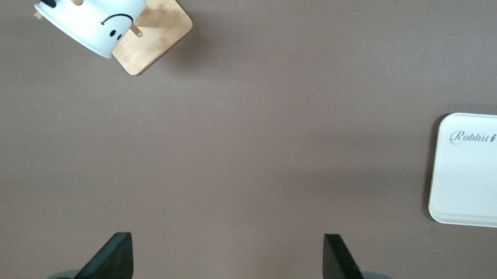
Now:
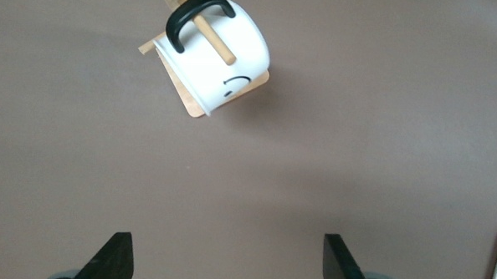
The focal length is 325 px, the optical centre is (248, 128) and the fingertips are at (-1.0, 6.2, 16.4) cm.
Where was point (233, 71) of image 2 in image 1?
[102, 12]
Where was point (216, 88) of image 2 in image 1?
[96, 30]
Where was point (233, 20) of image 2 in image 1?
out of view
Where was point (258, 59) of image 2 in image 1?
out of view
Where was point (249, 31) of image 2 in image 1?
out of view
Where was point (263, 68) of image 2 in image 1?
[138, 6]
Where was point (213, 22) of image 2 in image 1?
out of view
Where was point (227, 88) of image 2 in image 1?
[108, 27]
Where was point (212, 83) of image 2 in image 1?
[90, 28]
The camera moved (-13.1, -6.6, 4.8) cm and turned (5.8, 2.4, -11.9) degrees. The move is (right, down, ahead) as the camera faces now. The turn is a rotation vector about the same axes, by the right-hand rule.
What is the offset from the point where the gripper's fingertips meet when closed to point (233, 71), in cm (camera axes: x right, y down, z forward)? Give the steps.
Same point in image 1: (102, 12)
Lens distortion: small
Corrected for the turn = (102, 12) rotated by (-5.8, -2.4, 11.9) degrees = (114, 18)
Parallax in x = 114 - 233 = -119 px
Pixels from centre = 114 - 248 = -134 px
Depth = (focal length · move right - pixels from centre · move ahead) / parallax = (325 · (-13.1) - (-134) · 4.8) / (-119) = (-4257.5 - (-643.2)) / (-119) = -3614.3 / (-119) = 30.4 cm
Right of the camera = (x - centre x) · depth / focal length = (233 - 248) · 30.4 / 325 = -1.4 cm
Down from the camera = (y - centre y) · depth / focal length = (71 - 128) · 30.4 / 325 = -5.3 cm
From the fingertips = (right, down, depth) - fingertips = (-1.4, -5.3, 30.4) - (-1.0, 6.2, 16.4) = (-0.4, -11.5, 14.0) cm
Would the fingertips close on that exact spot? no
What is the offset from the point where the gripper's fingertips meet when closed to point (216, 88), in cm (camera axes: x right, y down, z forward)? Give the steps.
Same point in image 1: (96, 30)
Lens distortion: small
Corrected for the turn = (96, 30) rotated by (-5.8, -2.4, 11.9) degrees = (104, 33)
Parallax in x = 104 - 216 = -112 px
Pixels from centre = 104 - 248 = -144 px
Depth = (focal length · move right - pixels from centre · move ahead) / parallax = (325 · (-13.1) - (-144) · 4.8) / (-112) = (-4257.5 - (-691.2)) / (-112) = -3566.3 / (-112) = 31.8 cm
Right of the camera = (x - centre x) · depth / focal length = (216 - 248) · 31.8 / 325 = -3.1 cm
Down from the camera = (y - centre y) · depth / focal length = (88 - 128) · 31.8 / 325 = -3.9 cm
From the fingertips = (right, down, depth) - fingertips = (-3.1, -3.9, 31.8) - (-1.0, 6.2, 16.4) = (-2.1, -10.1, 15.4) cm
Would the fingertips close on that exact spot? no
